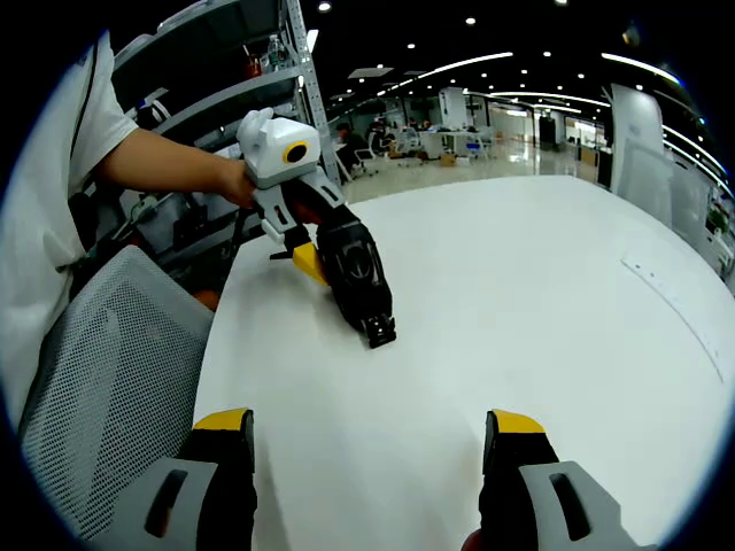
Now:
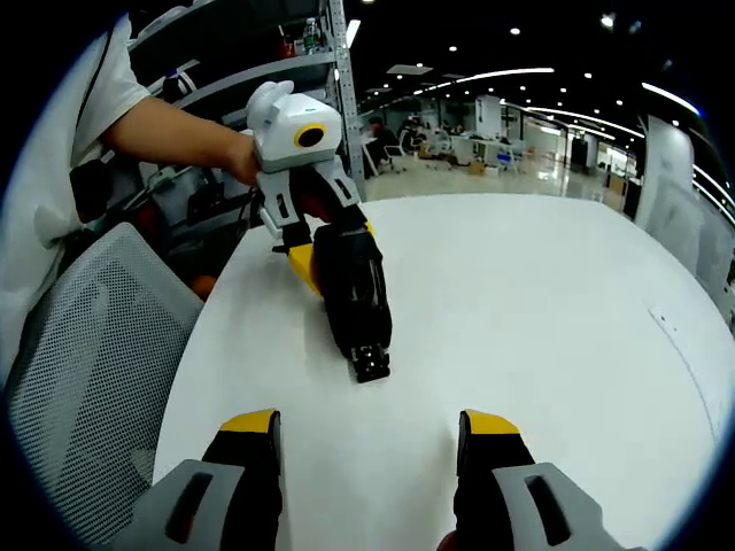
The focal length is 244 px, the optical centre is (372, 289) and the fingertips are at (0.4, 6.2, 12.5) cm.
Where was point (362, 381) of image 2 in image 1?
[374, 347]
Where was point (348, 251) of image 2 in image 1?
[348, 239]
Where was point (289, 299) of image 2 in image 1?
[294, 296]
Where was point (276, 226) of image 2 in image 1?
[278, 232]
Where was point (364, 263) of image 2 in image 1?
[363, 246]
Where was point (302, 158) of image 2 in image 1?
[291, 173]
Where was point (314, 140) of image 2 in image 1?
[299, 156]
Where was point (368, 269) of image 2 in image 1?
[366, 250]
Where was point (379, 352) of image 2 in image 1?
[385, 320]
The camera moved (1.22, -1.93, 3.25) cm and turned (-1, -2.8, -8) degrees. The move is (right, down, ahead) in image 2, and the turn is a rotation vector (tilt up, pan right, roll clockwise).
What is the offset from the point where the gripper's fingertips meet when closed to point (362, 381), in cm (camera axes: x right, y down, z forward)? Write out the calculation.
Same point in image 1: (374, 347)
Lens distortion: too large to triangulate
Depth ≈ 17.0 cm
Right of the camera ≈ -0.7 cm
Down from the camera ≈ 6.7 cm
From the fingertips = (right, down, depth) - fingertips = (-0.7, 6.7, 17.0) - (0.4, 6.2, 12.5) = (-1.1, 0.5, 4.5) cm
Is that point where the fingertips would close? no
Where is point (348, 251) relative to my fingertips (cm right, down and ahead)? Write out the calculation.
Same point in image 1: (348, 239)
Lens distortion: small
Corrected for the turn = (348, 239) rotated by (1, 2.8, 8) degrees = (367, 233)
Parallax in x = 367 - 348 = 19 px
Pixels from centre = 367 - 372 = -5 px
Depth = (focal length × move right - pixels from centre × move ahead) / parallax = (244 × 1.22 - (-5) × 3.25) / 19 = (297.68 - (-16.25)) / 19 = 313.93 / 19 = 16.5 cm
Right of the camera = (x - centre x) × depth / focal length = (348 - 372) × 16.5 / 244 = -1.6 cm
Down from the camera = (y - centre y) × depth / focal length = (251 - 289) × 16.5 / 244 = -2.6 cm
From the fingertips = (right, down, depth) - fingertips = (-1.6, -2.6, 16.5) - (0.4, 6.2, 12.5) = (-2.0, -8.8, 4.0) cm
Is that point where the fingertips would close? no
